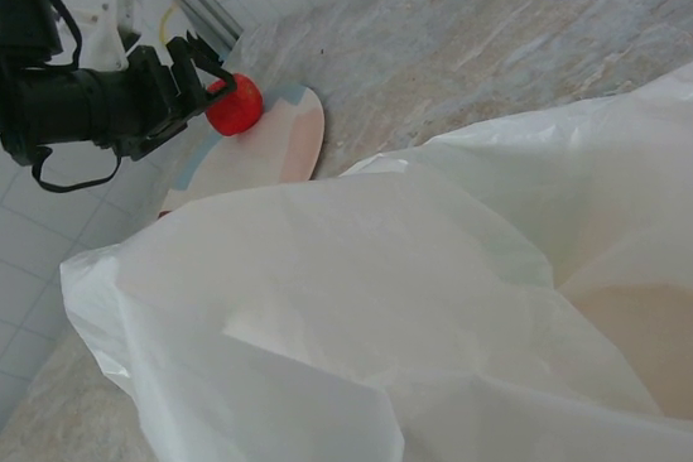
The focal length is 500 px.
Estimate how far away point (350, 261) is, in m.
0.204
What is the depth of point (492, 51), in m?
0.387
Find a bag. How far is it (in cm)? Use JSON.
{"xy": [527, 280], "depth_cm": 22.9}
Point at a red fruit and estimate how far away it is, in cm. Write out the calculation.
Position in the image: (240, 107)
Edge pixels: (220, 131), (255, 85)
Apparent size = √((255 - 220)² + (131 - 85)²) = 58 px
True size ≈ 6.4 cm
Distance from the camera = focal length · true size / apparent size = 500 · 6.4 / 58 = 55.2 cm
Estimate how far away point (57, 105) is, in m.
0.379
